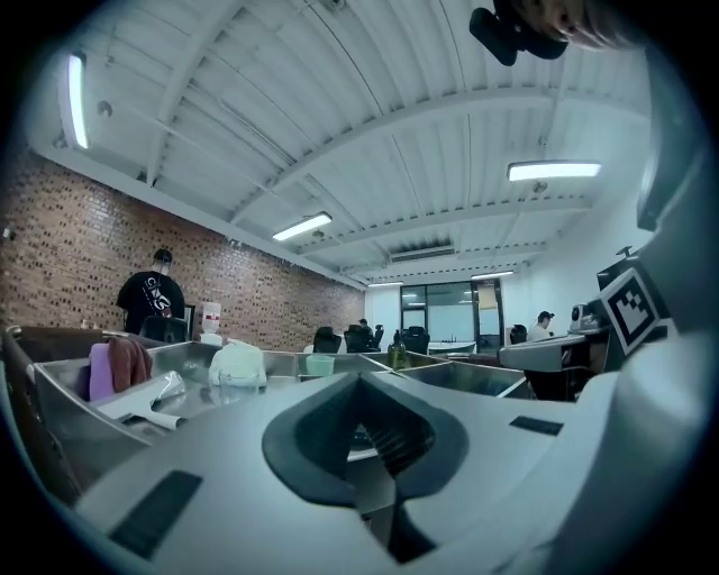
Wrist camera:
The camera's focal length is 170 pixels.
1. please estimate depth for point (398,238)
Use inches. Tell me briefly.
Along the camera's viewing axis, point (398,238) is 159.7 inches out.
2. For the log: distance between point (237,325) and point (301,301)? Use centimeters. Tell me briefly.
The direct distance between point (237,325) and point (301,301) works out to 187.7 centimeters.
